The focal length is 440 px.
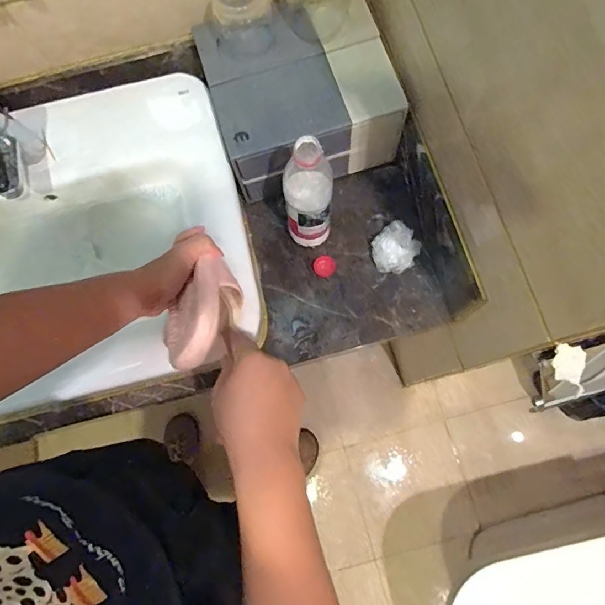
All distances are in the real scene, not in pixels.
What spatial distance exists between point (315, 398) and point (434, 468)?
0.386m

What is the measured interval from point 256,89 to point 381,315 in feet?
1.197

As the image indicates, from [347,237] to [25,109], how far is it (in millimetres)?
521

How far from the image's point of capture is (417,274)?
66.3cm

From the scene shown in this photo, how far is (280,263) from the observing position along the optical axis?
680mm

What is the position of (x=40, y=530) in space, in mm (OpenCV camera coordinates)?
(-166, 145, 280)

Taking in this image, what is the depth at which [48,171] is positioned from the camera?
0.636 metres

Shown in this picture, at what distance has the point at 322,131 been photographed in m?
0.593

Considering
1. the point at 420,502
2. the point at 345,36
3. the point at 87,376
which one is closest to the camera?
the point at 87,376

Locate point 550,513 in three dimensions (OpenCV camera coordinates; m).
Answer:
(0.650, 0.553, 1.158)

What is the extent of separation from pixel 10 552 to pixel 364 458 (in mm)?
1104

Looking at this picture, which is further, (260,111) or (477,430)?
(477,430)

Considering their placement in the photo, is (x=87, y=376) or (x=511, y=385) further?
(x=511, y=385)

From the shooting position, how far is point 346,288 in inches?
26.25

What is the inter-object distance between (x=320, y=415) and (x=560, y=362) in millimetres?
815

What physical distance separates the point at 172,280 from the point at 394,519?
3.428 ft

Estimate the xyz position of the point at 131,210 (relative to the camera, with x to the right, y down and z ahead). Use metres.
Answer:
(-0.264, -0.142, 0.683)

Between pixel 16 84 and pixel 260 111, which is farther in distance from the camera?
pixel 16 84

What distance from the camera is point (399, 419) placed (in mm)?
1267

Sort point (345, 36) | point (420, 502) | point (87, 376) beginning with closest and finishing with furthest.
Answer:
point (87, 376) < point (345, 36) < point (420, 502)

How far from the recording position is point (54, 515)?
30.8cm

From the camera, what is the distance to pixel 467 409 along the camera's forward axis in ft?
4.192

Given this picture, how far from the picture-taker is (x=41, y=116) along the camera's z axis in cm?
66.2
